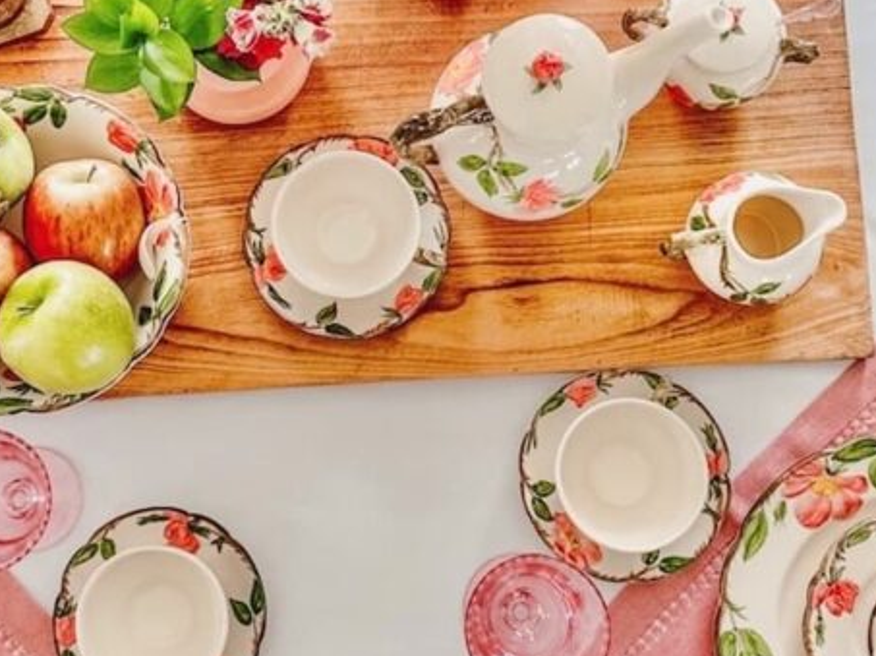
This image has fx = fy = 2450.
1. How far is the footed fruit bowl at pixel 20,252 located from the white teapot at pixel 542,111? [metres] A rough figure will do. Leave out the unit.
0.3
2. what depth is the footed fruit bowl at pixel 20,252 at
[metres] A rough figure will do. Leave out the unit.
1.5
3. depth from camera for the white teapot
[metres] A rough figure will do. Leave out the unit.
1.6
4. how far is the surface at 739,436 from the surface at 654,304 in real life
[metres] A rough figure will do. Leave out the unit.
0.1
